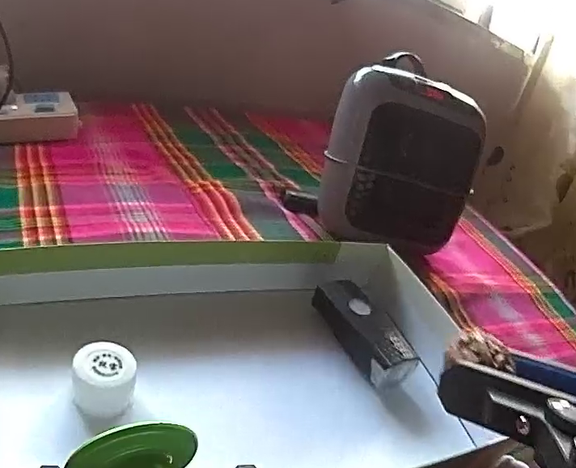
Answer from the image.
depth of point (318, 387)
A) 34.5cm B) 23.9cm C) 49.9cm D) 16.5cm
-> B
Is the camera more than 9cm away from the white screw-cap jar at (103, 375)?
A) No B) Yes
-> B
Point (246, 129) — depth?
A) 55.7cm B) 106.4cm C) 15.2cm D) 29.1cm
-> A
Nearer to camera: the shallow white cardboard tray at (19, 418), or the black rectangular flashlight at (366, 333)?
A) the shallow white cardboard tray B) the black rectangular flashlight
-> A
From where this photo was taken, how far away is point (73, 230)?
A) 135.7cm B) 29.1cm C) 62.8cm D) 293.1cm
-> B
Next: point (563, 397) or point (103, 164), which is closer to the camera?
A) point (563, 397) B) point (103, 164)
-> A
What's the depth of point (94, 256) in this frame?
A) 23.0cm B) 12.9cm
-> A
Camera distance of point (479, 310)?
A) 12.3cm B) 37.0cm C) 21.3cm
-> B
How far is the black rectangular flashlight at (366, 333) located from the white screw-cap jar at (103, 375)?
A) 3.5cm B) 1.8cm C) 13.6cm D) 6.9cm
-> C
